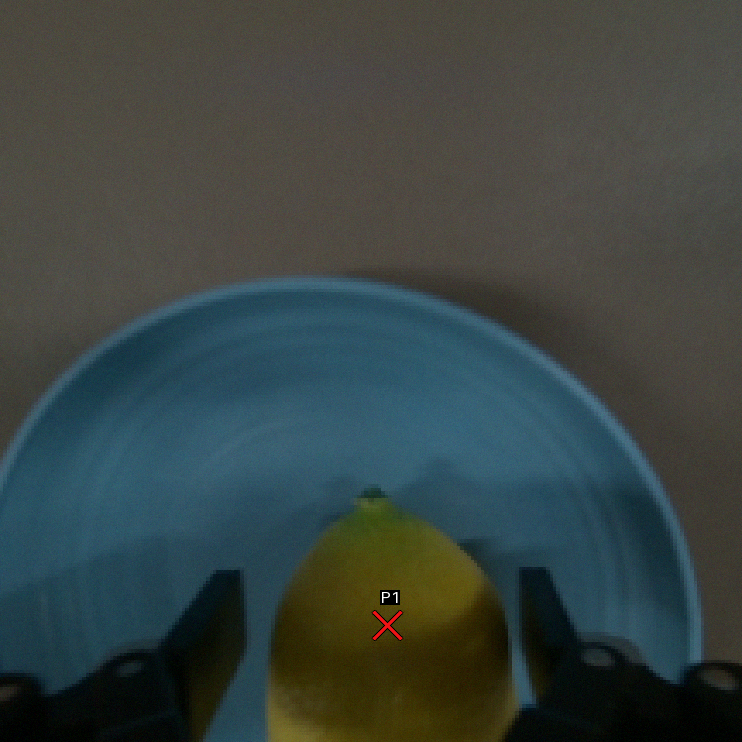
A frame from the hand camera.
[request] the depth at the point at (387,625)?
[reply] Depth: 131mm.
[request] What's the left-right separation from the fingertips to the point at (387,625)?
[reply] Roughly 3mm right for the point at (387,625).
